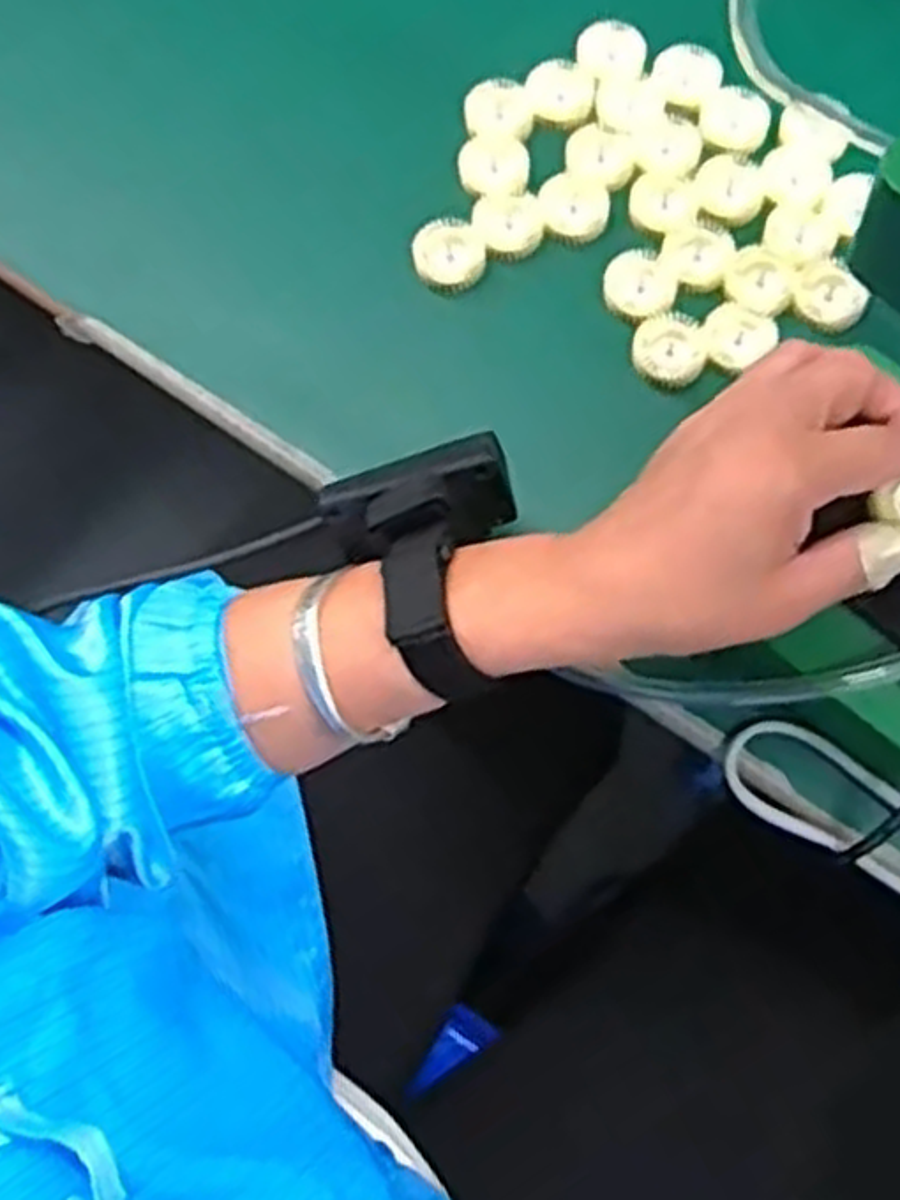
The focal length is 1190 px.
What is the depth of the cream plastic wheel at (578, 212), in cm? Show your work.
Edge pixels: (537, 203), (610, 203)
True size ≈ 3.3 cm
Apparent size = 610 − 537 = 73 px
Depth = focal length × true size ÷ apparent size = 1190 × 3.3 ÷ 73 = 53.8 cm
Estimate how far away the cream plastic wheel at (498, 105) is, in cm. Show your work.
Edge pixels: (462, 109), (533, 110)
True size ≈ 3.3 cm
Apparent size = √((533 − 462)² + (110 − 109)²) = 71 px
Depth = focal length × true size ÷ apparent size = 1190 × 3.3 ÷ 71 = 55.3 cm
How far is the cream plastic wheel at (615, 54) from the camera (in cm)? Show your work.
Edge pixels: (575, 49), (648, 49)
True size ≈ 3.4 cm
Apparent size = 648 − 575 = 73 px
Depth = focal length × true size ÷ apparent size = 1190 × 3.4 ÷ 73 = 55.4 cm
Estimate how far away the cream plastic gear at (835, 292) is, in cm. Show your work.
Edge pixels: (792, 296), (869, 296)
True size ≈ 3.4 cm
Apparent size = 869 − 792 = 77 px
Depth = focal length × true size ÷ apparent size = 1190 × 3.4 ÷ 77 = 52.5 cm
